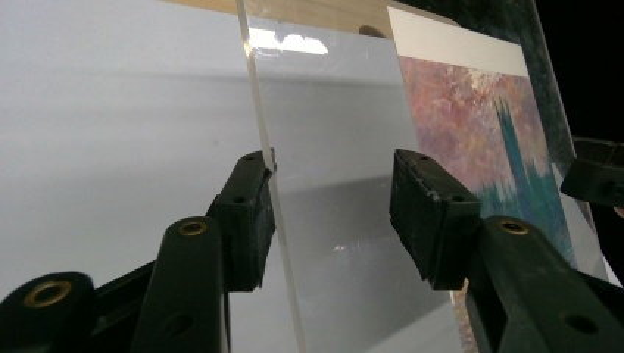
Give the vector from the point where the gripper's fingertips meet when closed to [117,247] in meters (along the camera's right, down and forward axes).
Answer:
(-0.096, 0.038, 0.041)

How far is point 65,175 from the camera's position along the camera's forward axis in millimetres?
149

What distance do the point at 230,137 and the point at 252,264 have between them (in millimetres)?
135

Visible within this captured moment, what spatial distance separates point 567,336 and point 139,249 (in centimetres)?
16.2

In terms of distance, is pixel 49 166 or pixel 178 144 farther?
pixel 178 144

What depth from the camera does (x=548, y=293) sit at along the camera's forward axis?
0.181ft

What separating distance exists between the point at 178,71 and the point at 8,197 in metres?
0.110

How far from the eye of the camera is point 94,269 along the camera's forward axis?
0.141m

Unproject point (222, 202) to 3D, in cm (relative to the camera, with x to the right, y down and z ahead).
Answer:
(-2.2, 0.6, 7.8)

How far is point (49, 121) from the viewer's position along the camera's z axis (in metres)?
0.155

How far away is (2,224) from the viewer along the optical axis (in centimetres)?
13.2

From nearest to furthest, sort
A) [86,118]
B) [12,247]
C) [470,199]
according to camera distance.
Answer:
[470,199] → [12,247] → [86,118]

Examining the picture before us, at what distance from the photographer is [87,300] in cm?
5.9

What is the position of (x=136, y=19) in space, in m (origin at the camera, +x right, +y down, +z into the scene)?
(-0.111, -0.099, 0.200)

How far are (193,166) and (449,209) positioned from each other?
0.483ft

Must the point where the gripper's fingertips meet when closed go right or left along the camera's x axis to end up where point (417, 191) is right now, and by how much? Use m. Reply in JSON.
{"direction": "right", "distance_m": 0.025}

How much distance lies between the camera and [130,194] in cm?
16.0

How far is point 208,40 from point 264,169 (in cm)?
16.7

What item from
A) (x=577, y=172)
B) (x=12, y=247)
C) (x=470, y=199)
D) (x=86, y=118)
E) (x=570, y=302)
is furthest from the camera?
(x=577, y=172)

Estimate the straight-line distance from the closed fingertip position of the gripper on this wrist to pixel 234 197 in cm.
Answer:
3.8

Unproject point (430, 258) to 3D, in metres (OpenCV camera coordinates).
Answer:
(0.031, 0.021, 0.083)

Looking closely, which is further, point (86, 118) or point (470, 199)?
point (86, 118)

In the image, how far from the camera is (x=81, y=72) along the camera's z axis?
17.1 centimetres

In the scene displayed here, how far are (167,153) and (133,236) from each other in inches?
1.90

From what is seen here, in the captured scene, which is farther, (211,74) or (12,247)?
(211,74)

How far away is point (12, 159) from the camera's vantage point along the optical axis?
0.142m

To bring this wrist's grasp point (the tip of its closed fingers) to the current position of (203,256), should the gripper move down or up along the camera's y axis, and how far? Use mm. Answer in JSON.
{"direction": "down", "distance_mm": 21}
